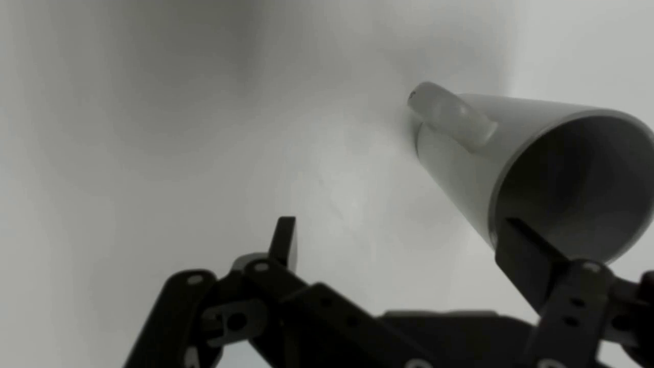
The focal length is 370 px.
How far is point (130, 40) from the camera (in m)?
0.236
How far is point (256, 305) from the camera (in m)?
0.112
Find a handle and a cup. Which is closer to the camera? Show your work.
Handle: pixel (443, 111), depth ≈ 17.4 cm
Cup: pixel (545, 162), depth ≈ 23.3 cm
Compare the depths: 17.4 < 23.3
Closer to the camera: handle
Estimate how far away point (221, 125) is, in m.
0.262
